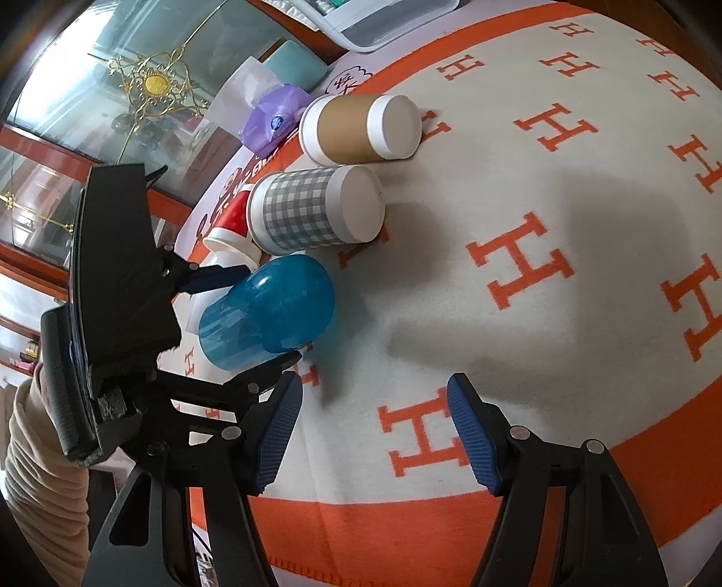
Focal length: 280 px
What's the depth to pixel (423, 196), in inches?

I'd estimate 7.3 inches.

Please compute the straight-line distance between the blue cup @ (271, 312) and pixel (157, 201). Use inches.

It's about 34.3 inches.

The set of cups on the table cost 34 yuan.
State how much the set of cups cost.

34 yuan

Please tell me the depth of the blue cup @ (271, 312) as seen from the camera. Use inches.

The camera is 6.5 inches from the blue cup @ (271, 312).

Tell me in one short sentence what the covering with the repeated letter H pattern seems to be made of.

It seems to be made of woven fabric.

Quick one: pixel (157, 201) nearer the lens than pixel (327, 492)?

no

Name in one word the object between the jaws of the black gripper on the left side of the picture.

Cup

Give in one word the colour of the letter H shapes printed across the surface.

Orange

